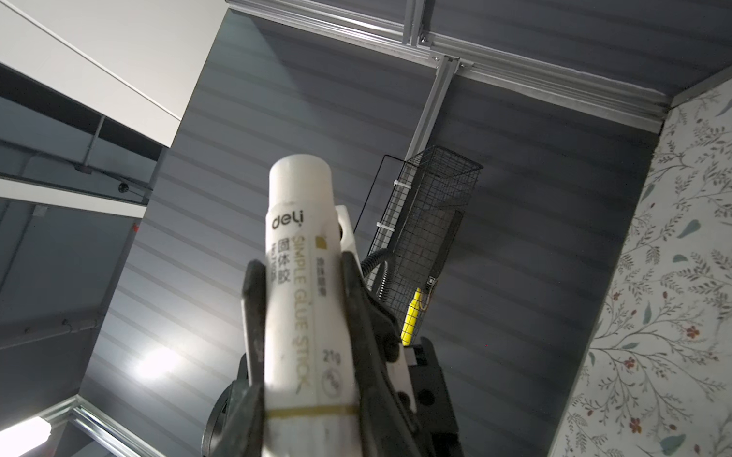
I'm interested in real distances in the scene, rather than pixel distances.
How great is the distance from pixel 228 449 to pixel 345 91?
749 mm

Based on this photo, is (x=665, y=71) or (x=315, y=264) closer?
(x=315, y=264)

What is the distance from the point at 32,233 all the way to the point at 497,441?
116.12 inches

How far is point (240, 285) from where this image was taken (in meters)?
0.71

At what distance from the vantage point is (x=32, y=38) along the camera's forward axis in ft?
3.79

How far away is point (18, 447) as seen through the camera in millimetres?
537

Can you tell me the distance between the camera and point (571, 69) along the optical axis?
68.4 cm

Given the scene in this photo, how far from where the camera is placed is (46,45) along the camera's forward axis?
1.21 meters

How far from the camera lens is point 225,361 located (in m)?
0.69

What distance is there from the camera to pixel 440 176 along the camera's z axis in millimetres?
681

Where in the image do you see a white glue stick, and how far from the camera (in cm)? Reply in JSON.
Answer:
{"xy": [299, 213], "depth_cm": 9.6}

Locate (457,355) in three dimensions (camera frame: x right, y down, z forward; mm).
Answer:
(171, 232, 687)

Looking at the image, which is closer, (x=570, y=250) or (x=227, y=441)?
(x=227, y=441)

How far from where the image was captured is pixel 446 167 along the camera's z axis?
68.7cm

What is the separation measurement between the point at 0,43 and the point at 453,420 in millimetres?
1949

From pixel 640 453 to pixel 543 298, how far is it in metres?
0.27

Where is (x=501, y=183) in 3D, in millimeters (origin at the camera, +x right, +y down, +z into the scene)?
(265, -88, 709)

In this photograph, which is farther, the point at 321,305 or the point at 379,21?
the point at 379,21
